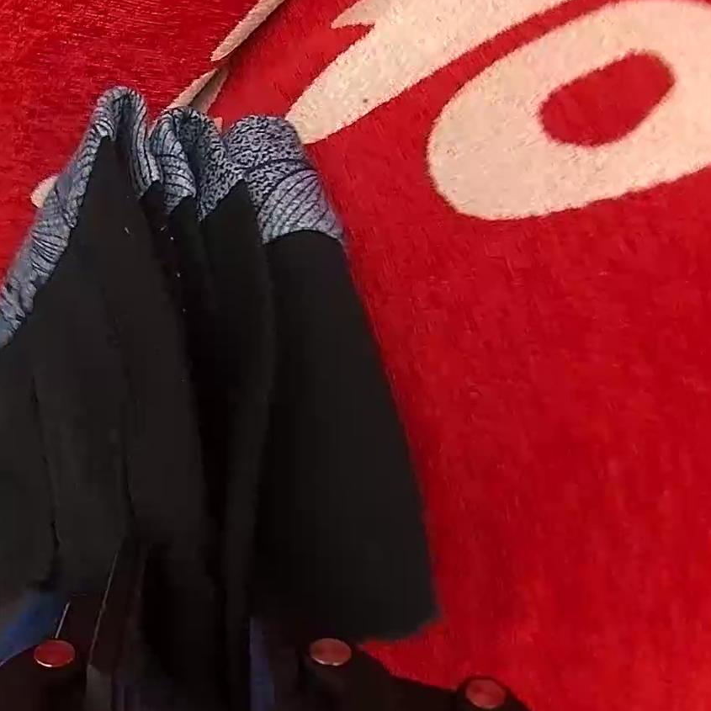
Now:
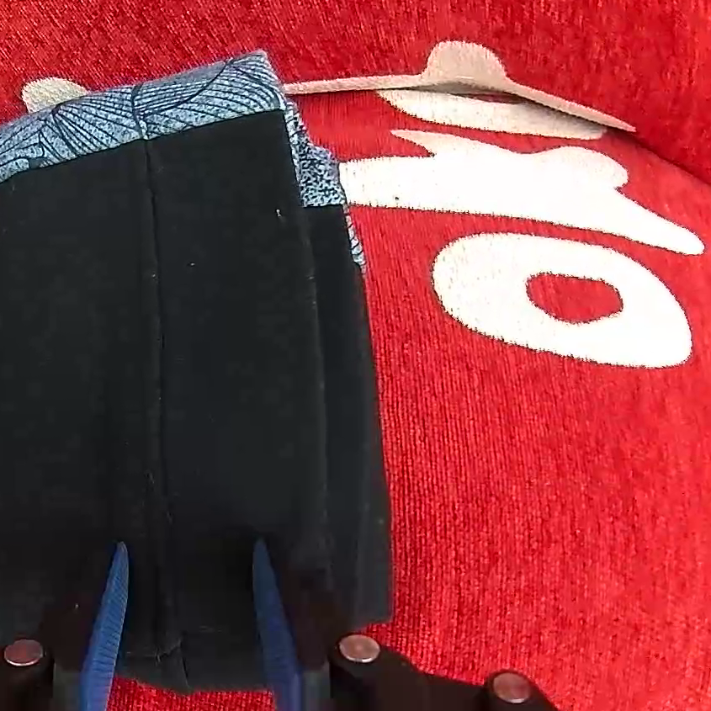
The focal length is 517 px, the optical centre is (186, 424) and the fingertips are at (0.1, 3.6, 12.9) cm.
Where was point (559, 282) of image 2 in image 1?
[579, 90]
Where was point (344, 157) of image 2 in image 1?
[299, 90]
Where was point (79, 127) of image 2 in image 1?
[44, 241]
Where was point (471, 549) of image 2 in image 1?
[561, 519]
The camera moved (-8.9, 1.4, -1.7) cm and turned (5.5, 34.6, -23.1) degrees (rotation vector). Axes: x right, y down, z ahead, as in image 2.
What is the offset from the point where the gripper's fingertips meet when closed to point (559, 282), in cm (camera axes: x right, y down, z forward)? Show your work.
Match in image 1: (579, 90)
Lens distortion: significant, but it mostly cancels in the depth
Without the rotation = (579, 90) rotated by (-5.5, -34.6, 23.1) degrees = (269, 302)
Shift in x = 269 - 559 = -290 px
Pixels from centre = 269 - 186 = 83 px
Depth = (focal length × move right - pixels from centre × move ahead) / shift = (517 × (-8.9) - 83 × (-1.7)) / (-290) = (-4601.3 - (-141.1)) / (-290) = -4460.2 / (-290) = 15.4 cm
Right of the camera ≈ 14.3 cm
Down from the camera ≈ -5.4 cm
Offset = (right, down, depth) - fingertips = (14.3, -5.4, 15.4) - (0.1, 3.6, 12.9) = (14.2, -9.0, 2.5) cm
If I closed now, would that point be between the fingertips? no
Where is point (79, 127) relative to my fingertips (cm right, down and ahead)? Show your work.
Match in image 1: (44, 241)
Lens distortion: significant, but it mostly cancels in the depth
Without the rotation = (44, 241) rotated by (-5.5, -34.6, 23.1) degrees = (-267, 104)
Shift in x = -267 - 79 = -346 px
Pixels from centre = -267 - 186 = -453 px
Depth = (focal length × move right - pixels from centre × move ahead) / shift = (517 × (-8.9) - (-453) × (-1.7)) / (-346) = (-4601.3 - 770.1) / (-346) = -5371.4 / (-346) = 15.5 cm
Right of the camera ≈ -3.7 cm
Down from the camera ≈ -10.3 cm
Offset = (right, down, depth) - fingertips = (-3.7, -10.3, 15.5) - (0.1, 3.6, 12.9) = (-3.8, -13.9, 2.6) cm
If I closed now, would that point be between the fingertips? no
